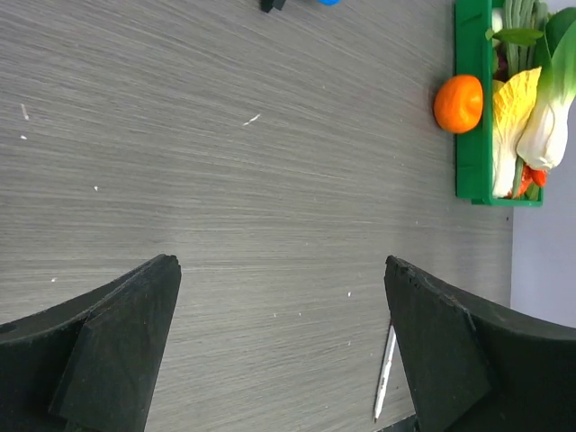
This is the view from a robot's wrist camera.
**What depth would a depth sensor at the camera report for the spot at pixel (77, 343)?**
It's 7.5 cm away.

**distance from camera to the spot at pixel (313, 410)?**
Somewhere near 40.4 cm.

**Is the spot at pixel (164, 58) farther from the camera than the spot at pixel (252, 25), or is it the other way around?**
The spot at pixel (252, 25) is further.

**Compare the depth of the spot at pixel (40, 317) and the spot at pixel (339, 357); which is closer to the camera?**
The spot at pixel (40, 317) is closer.

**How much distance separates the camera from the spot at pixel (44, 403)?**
Roughly 6.6 cm from the viewpoint.

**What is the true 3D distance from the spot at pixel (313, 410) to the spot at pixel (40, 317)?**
~38.8 cm

